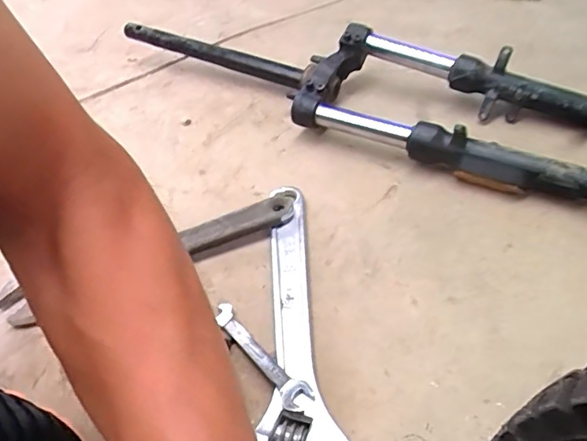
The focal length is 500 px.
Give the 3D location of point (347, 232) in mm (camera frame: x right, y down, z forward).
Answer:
(56, 12, 521)

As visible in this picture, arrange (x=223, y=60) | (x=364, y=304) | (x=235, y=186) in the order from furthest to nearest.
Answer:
(x=223, y=60), (x=235, y=186), (x=364, y=304)

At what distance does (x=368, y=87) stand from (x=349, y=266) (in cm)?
31.4

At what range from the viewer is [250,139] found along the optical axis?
65.7 centimetres

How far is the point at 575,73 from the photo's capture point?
69.9 cm

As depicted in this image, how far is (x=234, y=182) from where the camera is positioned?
1.968 feet

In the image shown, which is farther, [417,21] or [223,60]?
[417,21]

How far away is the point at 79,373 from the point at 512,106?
57.3cm

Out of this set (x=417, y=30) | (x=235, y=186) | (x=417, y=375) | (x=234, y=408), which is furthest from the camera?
(x=417, y=30)

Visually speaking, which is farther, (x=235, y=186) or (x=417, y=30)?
(x=417, y=30)

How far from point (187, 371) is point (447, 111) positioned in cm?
53.9

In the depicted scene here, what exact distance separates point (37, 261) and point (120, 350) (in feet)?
0.21

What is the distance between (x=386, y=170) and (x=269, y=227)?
0.532 ft

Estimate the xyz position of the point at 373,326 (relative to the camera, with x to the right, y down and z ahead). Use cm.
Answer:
(7.2, 9.4, 44.1)

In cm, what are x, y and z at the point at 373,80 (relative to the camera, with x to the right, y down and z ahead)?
(11.2, -19.6, 70.4)

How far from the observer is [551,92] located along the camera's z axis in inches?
23.27

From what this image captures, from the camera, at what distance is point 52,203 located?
0.23 m

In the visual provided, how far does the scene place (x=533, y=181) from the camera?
0.51 meters

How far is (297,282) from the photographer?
470 mm

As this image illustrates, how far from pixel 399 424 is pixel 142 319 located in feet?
0.80

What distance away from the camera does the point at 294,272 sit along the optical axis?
0.48m

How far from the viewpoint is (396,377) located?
15.92 inches

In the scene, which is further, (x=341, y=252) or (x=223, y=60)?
(x=223, y=60)
